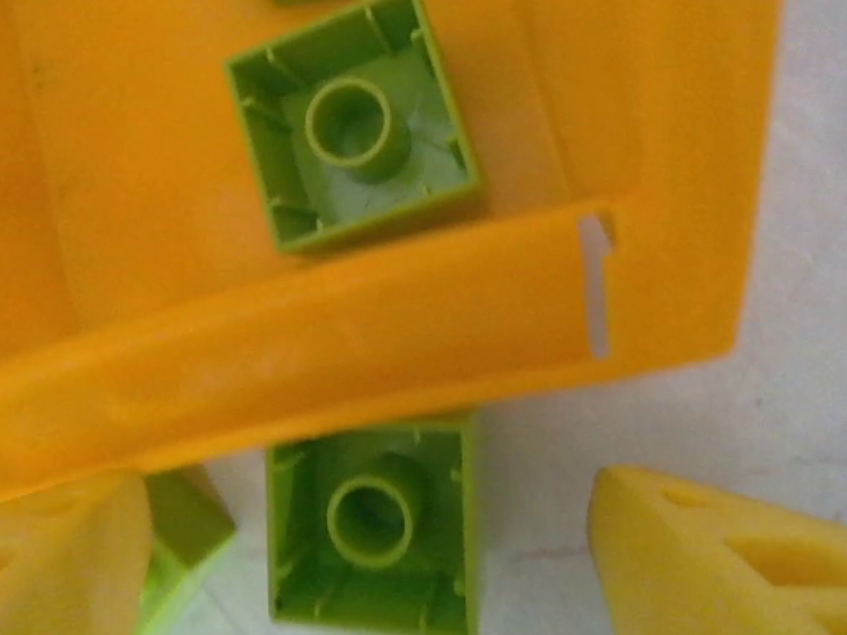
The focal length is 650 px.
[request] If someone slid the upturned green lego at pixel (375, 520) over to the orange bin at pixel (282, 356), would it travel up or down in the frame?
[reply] up
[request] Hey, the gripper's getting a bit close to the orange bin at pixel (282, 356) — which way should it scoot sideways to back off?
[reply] right
